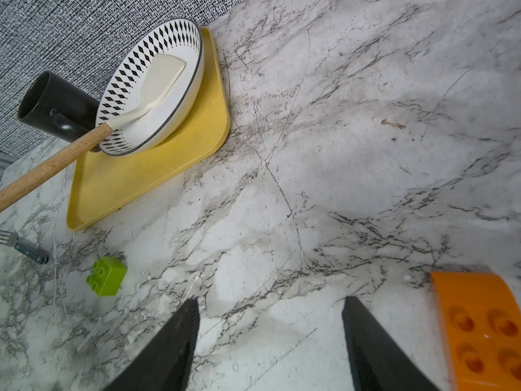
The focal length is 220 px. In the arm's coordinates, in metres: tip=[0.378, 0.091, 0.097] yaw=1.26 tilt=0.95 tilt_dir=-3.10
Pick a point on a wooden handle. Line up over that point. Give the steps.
Wooden handle: pixel (61, 159)
Going straight down, the gripper lands at: (319, 303)
Offset right in the picture ≈ -0.297 m
Offset up in the picture ≈ 0.146 m
Picture right, in the arm's axes = (cos(yaw), sin(yaw)) = (cos(1.26), sin(1.26)) = (0.306, 0.952)
Picture up, in the arm's axes = (-sin(yaw), cos(yaw)) = (-0.952, 0.306)
Move = offset right × picture right + offset up × picture up = -0.297 × (0.306, 0.952) + 0.146 × (-0.952, 0.306) = (-0.230, -0.238) m
Target = tip + move = (0.378, 0.091) + (-0.230, -0.238) = (0.148, -0.147) m
Length of the move = √((-0.230)² + (-0.238)²) = 0.331 m
Lined up before the move (within 0.02 m)? 0.331 ≥ 0.02, so no
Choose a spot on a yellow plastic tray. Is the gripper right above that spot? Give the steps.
Yellow plastic tray: pixel (111, 180)
Going straight down, the gripper lands at: (319, 303)
Offset right in the picture ≈ -0.314 m
Offset up in the picture ≈ 0.152 m
Picture right, in the arm's axes = (cos(yaw), sin(yaw)) = (cos(1.26), sin(1.26)) = (0.306, 0.952)
Picture up, in the arm's axes = (-sin(yaw), cos(yaw)) = (-0.952, 0.306)
Move = offset right × picture right + offset up × picture up = -0.314 × (0.306, 0.952) + 0.152 × (-0.952, 0.306) = (-0.241, -0.252) m
Target = tip + move = (0.378, 0.091) + (-0.241, -0.252) = (0.137, -0.161) m
Length of the move = √((-0.241)² + (-0.252)²) = 0.349 m
Lined up (within 0.02 m)? 0.349 ≥ 0.02, so no
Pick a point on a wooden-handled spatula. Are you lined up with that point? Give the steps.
Wooden-handled spatula: pixel (166, 68)
Going straight down, the gripper lands at: (319, 303)
Offset right in the picture ≈ -0.209 m
Offset up in the picture ≈ 0.303 m
Picture right, in the arm's axes = (cos(yaw), sin(yaw)) = (cos(1.26), sin(1.26)) = (0.306, 0.952)
Picture up, in the arm's axes = (-sin(yaw), cos(yaw)) = (-0.952, 0.306)
Move = offset right × picture right + offset up × picture up = -0.209 × (0.306, 0.952) + 0.303 × (-0.952, 0.306) = (-0.352, -0.106) m
Target = tip + move = (0.378, 0.091) + (-0.352, -0.106) = (0.026, -0.015) m
Length of the move = √((-0.352)² + (-0.106)²) = 0.368 m
Lined up (within 0.02 m)? 0.368 ≥ 0.02, so no
